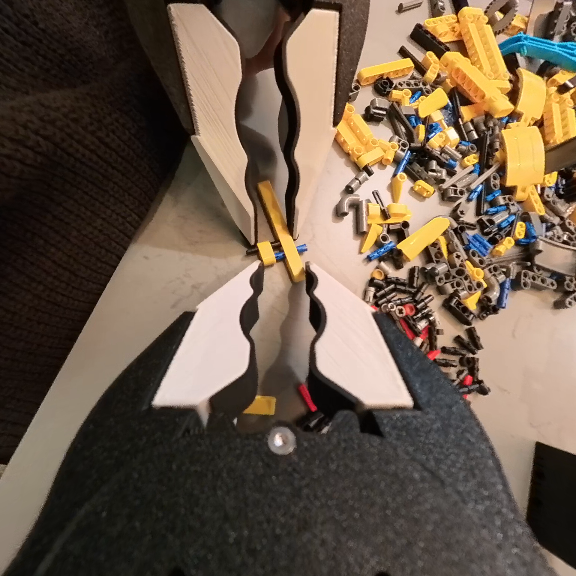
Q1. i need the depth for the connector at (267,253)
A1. The camera is 0.151 meters from the connector at (267,253).

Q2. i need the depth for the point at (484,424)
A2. The camera is 0.162 meters from the point at (484,424).

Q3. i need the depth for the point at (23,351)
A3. The camera is 0.119 meters from the point at (23,351).

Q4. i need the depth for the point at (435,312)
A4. The camera is 0.166 meters from the point at (435,312).

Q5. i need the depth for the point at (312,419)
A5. The camera is 0.137 meters from the point at (312,419).

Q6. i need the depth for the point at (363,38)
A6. The camera is 0.107 meters from the point at (363,38).

